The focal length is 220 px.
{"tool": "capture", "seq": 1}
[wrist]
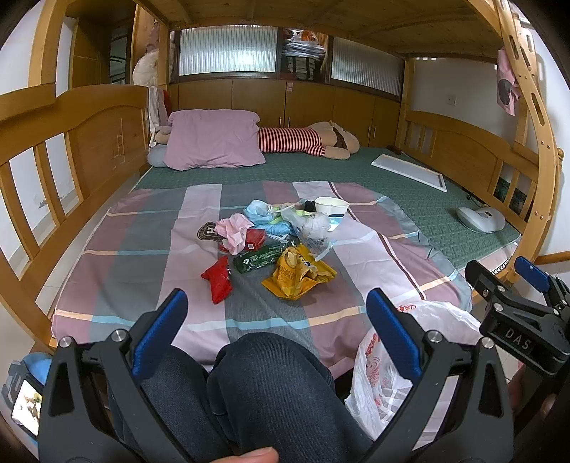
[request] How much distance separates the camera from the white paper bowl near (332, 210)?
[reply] 55.5 centimetres
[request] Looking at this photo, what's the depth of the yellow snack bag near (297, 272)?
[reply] 38.7 centimetres
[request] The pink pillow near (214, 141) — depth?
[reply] 98.5 centimetres
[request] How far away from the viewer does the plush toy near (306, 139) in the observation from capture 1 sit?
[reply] 123.3 centimetres
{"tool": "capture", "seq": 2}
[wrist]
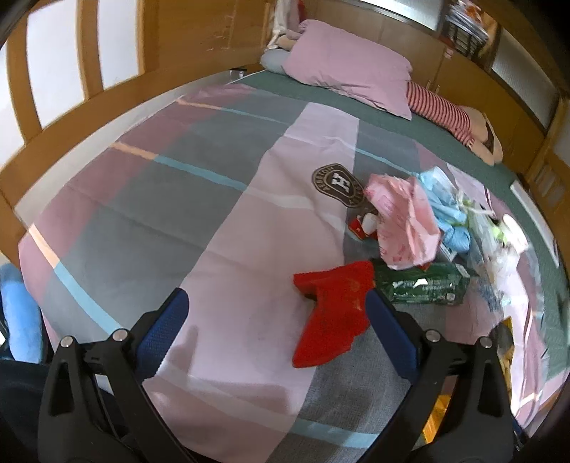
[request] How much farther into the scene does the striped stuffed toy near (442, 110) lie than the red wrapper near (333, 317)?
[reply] 51.9 centimetres
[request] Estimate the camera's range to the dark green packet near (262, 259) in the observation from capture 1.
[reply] 46.1 centimetres
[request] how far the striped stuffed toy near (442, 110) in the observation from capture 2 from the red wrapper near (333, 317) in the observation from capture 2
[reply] 105.6 centimetres
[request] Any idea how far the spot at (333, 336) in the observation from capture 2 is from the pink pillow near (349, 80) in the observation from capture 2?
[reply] 75.3 centimetres
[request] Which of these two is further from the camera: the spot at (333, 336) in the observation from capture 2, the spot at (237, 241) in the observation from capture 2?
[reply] the spot at (237, 241) in the observation from capture 2
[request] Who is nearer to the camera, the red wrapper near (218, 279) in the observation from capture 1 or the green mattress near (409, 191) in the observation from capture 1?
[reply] the red wrapper
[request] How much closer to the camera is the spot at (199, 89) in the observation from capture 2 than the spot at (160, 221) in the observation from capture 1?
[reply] 11.5 centimetres
